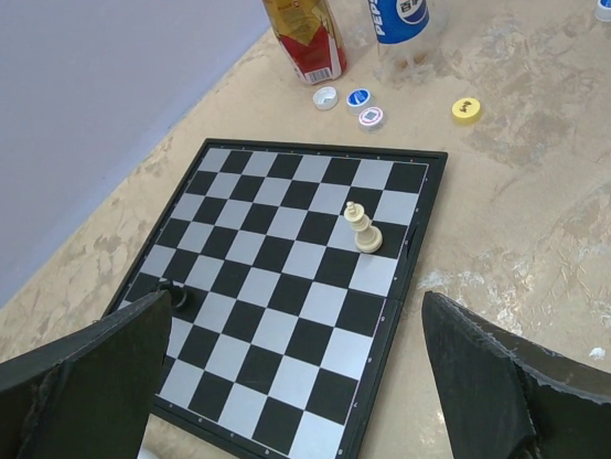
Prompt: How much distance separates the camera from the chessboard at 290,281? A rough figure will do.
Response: 16 inches

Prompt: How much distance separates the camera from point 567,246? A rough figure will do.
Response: 14 inches

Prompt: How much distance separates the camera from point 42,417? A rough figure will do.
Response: 3 inches

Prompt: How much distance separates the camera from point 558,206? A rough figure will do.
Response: 14 inches

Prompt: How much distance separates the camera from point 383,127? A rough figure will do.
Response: 19 inches

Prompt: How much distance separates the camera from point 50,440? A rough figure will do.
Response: 3 inches

